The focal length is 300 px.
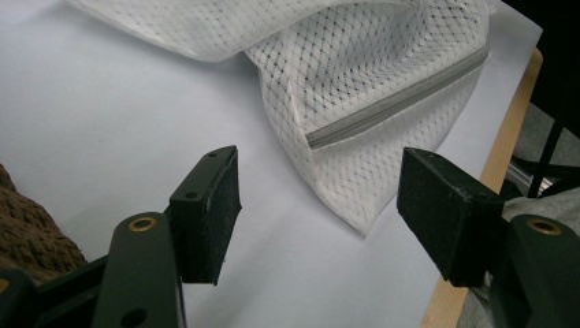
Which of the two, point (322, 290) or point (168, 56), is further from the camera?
point (168, 56)

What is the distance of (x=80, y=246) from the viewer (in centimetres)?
14.9

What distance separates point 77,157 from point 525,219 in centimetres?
20.2

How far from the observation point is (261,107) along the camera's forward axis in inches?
8.41

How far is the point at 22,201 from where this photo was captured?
0.435 ft

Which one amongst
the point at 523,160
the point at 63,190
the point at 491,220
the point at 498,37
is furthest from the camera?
the point at 523,160

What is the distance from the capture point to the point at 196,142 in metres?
0.189

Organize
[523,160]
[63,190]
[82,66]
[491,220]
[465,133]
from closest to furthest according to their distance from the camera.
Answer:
[491,220]
[63,190]
[82,66]
[465,133]
[523,160]

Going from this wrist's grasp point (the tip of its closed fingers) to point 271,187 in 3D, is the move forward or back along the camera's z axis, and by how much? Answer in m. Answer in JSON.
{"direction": "forward", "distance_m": 0.076}

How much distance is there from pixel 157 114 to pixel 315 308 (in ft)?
0.499

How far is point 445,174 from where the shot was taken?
8.4 centimetres

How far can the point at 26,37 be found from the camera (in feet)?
0.633

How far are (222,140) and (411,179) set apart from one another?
5.09 inches

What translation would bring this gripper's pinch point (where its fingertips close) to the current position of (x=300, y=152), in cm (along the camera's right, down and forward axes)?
(-0.4, -0.9, 7.4)

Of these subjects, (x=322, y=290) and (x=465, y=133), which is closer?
(x=322, y=290)

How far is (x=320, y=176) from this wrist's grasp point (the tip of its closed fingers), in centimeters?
8.3

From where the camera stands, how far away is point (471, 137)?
9.89 inches

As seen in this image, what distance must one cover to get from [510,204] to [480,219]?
26.1 centimetres

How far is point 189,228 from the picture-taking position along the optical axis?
7.3 centimetres

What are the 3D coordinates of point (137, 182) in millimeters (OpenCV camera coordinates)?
(-88, 10, 170)

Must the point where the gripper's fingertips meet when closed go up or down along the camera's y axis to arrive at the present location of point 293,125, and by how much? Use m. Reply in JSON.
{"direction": "up", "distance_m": 0.026}

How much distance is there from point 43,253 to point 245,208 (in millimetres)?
94

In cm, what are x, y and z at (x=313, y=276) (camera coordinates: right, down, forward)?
(1.4, 6.5, 17.0)

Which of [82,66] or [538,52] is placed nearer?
[82,66]

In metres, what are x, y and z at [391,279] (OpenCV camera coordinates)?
(0.062, 0.070, 0.181)

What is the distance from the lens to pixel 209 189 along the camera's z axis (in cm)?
7.7

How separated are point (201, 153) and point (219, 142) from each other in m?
0.014
